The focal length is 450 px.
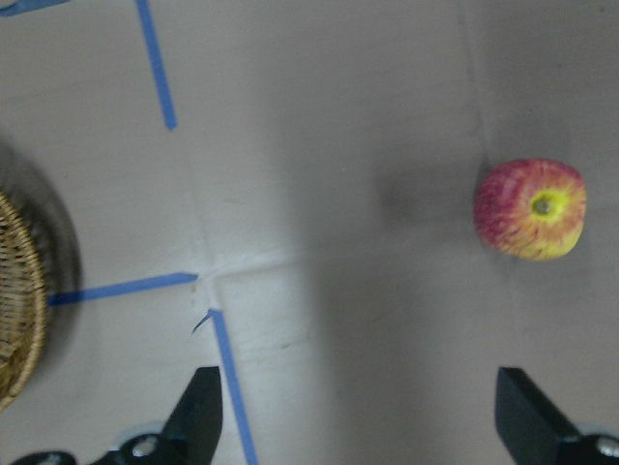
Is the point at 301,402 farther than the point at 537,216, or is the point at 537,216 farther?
the point at 301,402

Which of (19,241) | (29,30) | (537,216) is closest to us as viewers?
(537,216)

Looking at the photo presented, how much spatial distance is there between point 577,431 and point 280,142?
29.0 cm

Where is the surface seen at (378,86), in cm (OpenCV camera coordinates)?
(4.6, -11.0, 34.3)

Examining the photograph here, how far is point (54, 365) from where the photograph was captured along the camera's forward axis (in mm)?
390

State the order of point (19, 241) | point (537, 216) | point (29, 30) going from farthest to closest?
1. point (29, 30)
2. point (19, 241)
3. point (537, 216)

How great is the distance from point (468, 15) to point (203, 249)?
270mm

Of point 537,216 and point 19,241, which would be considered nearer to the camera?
point 537,216

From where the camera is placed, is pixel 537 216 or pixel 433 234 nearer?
pixel 537 216

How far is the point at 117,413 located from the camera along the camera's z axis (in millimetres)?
393

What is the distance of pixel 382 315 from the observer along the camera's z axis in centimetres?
36.7

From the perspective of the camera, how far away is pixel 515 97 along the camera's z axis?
1.108ft

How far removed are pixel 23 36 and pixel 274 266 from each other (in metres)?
0.27

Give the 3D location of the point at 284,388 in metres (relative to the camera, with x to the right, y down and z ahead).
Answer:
(-0.028, 0.132, 0.381)

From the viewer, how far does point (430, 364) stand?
1.214 feet

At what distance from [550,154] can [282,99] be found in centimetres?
20.8

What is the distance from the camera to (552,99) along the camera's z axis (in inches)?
13.24

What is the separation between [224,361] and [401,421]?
15.7 cm

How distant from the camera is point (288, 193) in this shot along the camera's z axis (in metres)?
0.36

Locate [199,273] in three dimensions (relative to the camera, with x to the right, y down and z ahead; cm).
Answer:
(-9.7, 3.4, 37.2)

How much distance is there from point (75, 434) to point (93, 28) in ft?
1.12

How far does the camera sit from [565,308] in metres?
0.36

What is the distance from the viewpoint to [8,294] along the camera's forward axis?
0.38m
